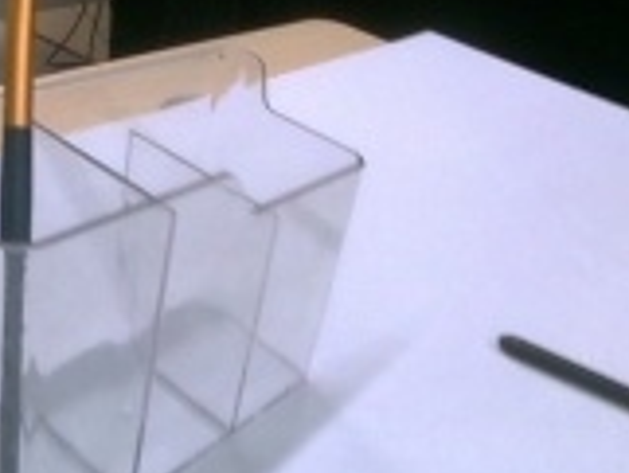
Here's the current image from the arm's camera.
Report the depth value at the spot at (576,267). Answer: 40.3 cm.
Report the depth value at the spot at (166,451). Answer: 23.7 cm.
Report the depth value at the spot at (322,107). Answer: 50.9 cm.
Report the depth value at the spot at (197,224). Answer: 19.5 cm.
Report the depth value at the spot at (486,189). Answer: 45.4 cm.
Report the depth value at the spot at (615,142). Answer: 55.2 cm.
